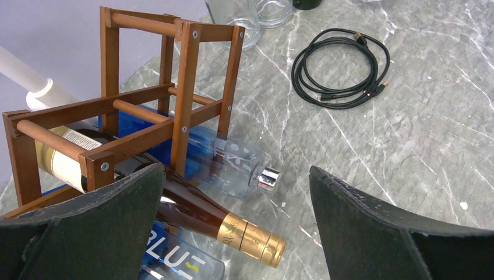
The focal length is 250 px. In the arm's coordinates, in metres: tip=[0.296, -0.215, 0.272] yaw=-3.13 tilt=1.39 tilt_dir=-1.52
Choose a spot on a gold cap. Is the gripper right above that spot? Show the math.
Gold cap: pixel (261, 243)
Where the gripper would land: (276, 235)
Offset right in the picture ≈ -0.001 m
Offset up in the picture ≈ -0.028 m
Picture right, in the arm's axes = (cos(yaw), sin(yaw)) = (cos(-3.13), sin(-3.13)) = (-1.000, -0.012)
Picture up, in the arm's axes = (-sin(yaw), cos(yaw)) = (0.012, -1.000)
Move = offset right · picture right + offset up · picture up = -0.001 · (-1.000, -0.012) + (-0.028) · (0.012, -1.000) = (0.001, 0.028) m
Goal = tip + move = (0.296, -0.215) + (0.001, 0.028) = (0.297, -0.187) m
Distance to move = √(0.001² + 0.028²) = 0.028 m
Lined up (within 0.02 m)? 0.028 ≥ 0.02, so no
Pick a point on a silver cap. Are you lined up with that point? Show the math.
Silver cap: pixel (270, 176)
Where the gripper would land: (276, 235)
Offset right in the picture ≈ 0.003 m
Offset up in the picture ≈ 0.059 m
Picture right, in the arm's axes = (cos(yaw), sin(yaw)) = (cos(-3.13), sin(-3.13)) = (-1.000, -0.012)
Picture up, in the arm's axes = (-sin(yaw), cos(yaw)) = (0.012, -1.000)
Move = offset right · picture right + offset up · picture up = 0.003 · (-1.000, -0.012) + 0.059 · (0.012, -1.000) = (-0.002, -0.059) m
Goal = tip + move = (0.296, -0.215) + (-0.002, -0.059) = (0.294, -0.274) m
Distance to move = √((-0.002)² + (-0.059)²) = 0.059 m
Lined up (within 0.02 m)? 0.059 ≥ 0.02, so no
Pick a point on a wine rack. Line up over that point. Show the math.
Wine rack: pixel (28, 125)
Where the gripper would land: (276, 235)
Offset right in the picture ≈ -0.209 m
Offset up in the picture ≈ 0.068 m
Picture right, in the arm's axes = (cos(yaw), sin(yaw)) = (cos(-3.13), sin(-3.13)) = (-1.000, -0.012)
Picture up, in the arm's axes = (-sin(yaw), cos(yaw)) = (0.012, -1.000)
Move = offset right · picture right + offset up · picture up = -0.209 · (-1.000, -0.012) + 0.068 · (0.012, -1.000) = (0.210, -0.065) m
Goal = tip + move = (0.296, -0.215) + (0.210, -0.065) = (0.506, -0.280) m
Distance to move = √(0.210² + (-0.065)²) = 0.220 m
Already lined up (within 0.02 m)? 0.220 ≥ 0.02, so no
